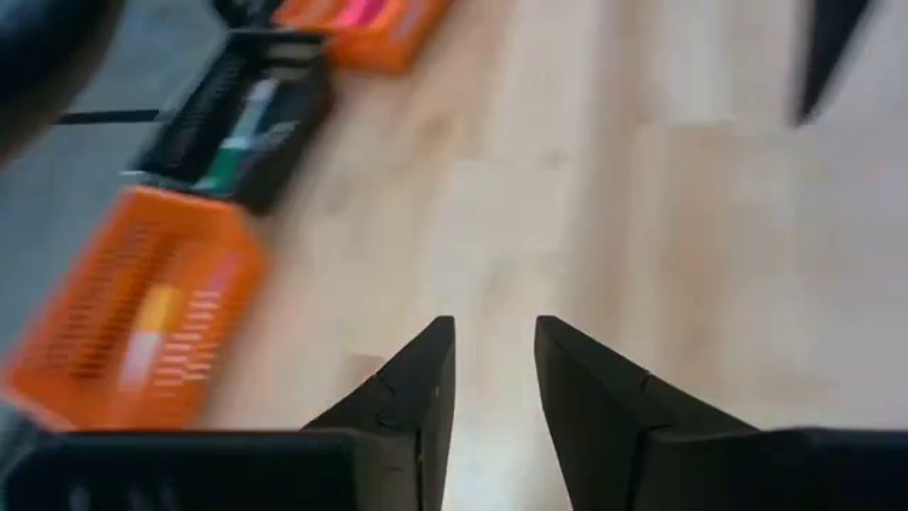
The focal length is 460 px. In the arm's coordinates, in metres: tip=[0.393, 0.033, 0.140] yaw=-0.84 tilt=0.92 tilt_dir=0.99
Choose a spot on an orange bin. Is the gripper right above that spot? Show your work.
Orange bin: pixel (121, 349)
Where the gripper would land: (574, 437)
Offset right in the image ≈ -0.313 m
Offset up in the image ≈ 0.073 m
Image right, in the arm's axes = (cos(yaw), sin(yaw)) = (cos(-0.84), sin(-0.84)) = (0.667, -0.745)
Image up, in the arm's axes = (-sin(yaw), cos(yaw)) = (0.745, 0.667)
Move = offset right · image right + offset up · image up = -0.313 · (0.667, -0.745) + 0.073 · (0.745, 0.667) = (-0.154, 0.282) m
Goal = tip + move = (0.393, 0.033) + (-0.154, 0.282) = (0.239, 0.315) m
Distance to move = √((-0.154)² + 0.282²) = 0.321 m
Lined up (within 0.02 m)? 0.321 ≥ 0.02, so no
